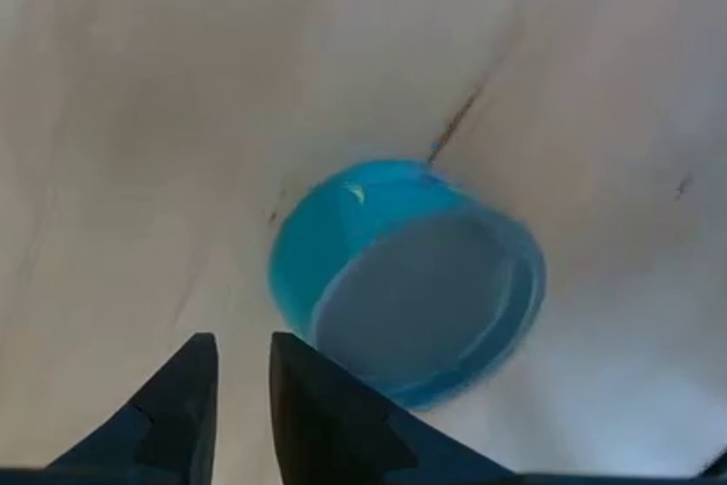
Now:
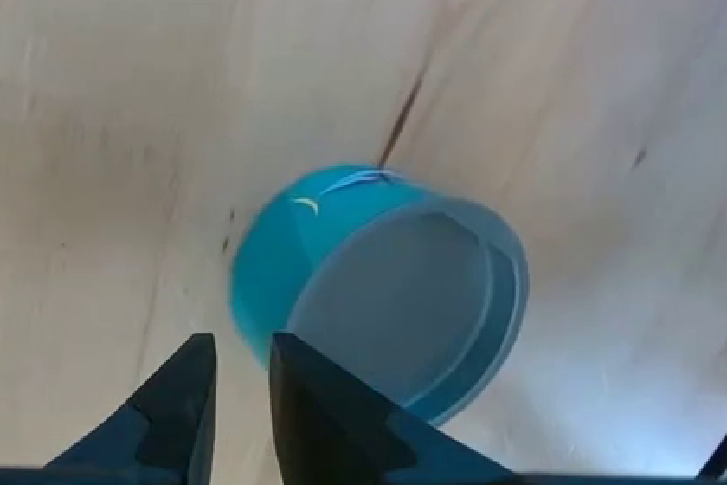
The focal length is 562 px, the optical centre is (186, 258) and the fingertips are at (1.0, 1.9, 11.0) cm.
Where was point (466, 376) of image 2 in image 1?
[473, 366]
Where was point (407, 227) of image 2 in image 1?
[442, 228]
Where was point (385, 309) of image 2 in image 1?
[409, 294]
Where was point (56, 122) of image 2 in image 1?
[138, 88]
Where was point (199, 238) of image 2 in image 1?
[249, 211]
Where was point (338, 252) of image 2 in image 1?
[376, 240]
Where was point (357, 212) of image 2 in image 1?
[398, 208]
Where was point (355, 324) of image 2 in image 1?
[380, 306]
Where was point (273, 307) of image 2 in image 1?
[310, 283]
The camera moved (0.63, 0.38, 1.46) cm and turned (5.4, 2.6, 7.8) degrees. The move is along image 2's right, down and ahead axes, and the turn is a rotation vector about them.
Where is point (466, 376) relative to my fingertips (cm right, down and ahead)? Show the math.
Match in image 1: (473, 366)
Lens distortion: small
Corrected for the turn = (473, 366) rotated by (-5.4, -2.6, -7.8) degrees = (462, 380)
Parallax in x = 462 - 466 = -4 px, too small to triangulate
Depth by eye ≈ 14.2 cm
Right of the camera = (x - centre x) * depth / focal length = (466 - 186) * 14.2 / 562 = 7.1 cm
Down from the camera = (y - centre y) * depth / focal length = (376 - 258) * 14.2 / 562 = 3.0 cm
From the fingertips = (right, down, depth) - fingertips = (7.1, 3.0, 14.2) - (1.0, 1.9, 11.0) = (6.1, 1.1, 3.2) cm
Between the fingers? no
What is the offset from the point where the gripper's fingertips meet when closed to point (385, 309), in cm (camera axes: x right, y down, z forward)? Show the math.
Match in image 1: (409, 294)
Lens distortion: small
Corrected for the turn = (409, 294) rotated by (-5.4, -2.6, -7.8) degrees = (388, 318)
Parallax in y = 318 - 309 = 9 px, too small to triangulate
Depth by eye ≈ 13.5 cm
Right of the camera = (x - centre x) * depth / focal length = (385 - 186) * 13.5 / 562 = 4.8 cm
Down from the camera = (y - centre y) * depth / focal length = (309 - 258) * 13.5 / 562 = 1.2 cm
From the fingertips = (right, down, depth) - fingertips = (4.8, 1.2, 13.5) - (1.0, 1.9, 11.0) = (3.8, -0.7, 2.5) cm
Between the fingers? no
